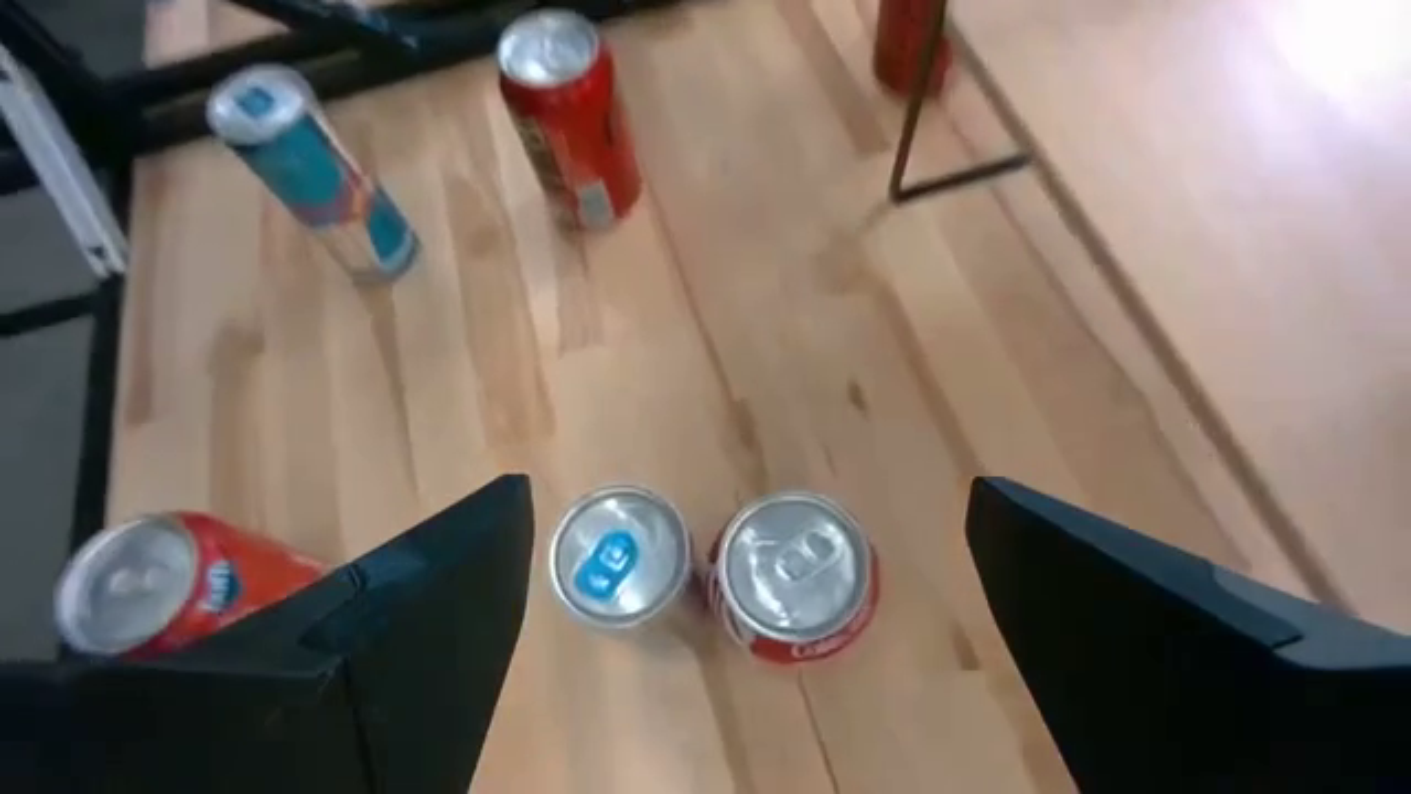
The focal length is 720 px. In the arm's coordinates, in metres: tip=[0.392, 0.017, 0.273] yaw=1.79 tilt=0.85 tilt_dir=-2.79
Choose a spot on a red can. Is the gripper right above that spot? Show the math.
Red can: pixel (173, 572)
Going straight down, the gripper lands at: (799, 661)
Gap right in the image ~ -0.242 m
Gap up in the image ~ 0.032 m
Image right, in the arm's axes = (cos(yaw), sin(yaw)) = (cos(1.79), sin(1.79)) = (-0.217, 0.976)
Image up, in the arm's axes = (-sin(yaw), cos(yaw)) = (-0.976, -0.217)
Move = gap right * image right + gap up * image up = -0.242 * (-0.217, 0.976) + 0.032 * (-0.976, -0.217) = (0.021, -0.243) m
Target = tip + move = (0.392, 0.017) + (0.021, -0.243) = (0.413, -0.226) m
Length of the move = sqrt(0.021**2 + (-0.243)**2) = 0.244 m
Lined up (within 0.02 m)? 0.244 >= 0.02, so no
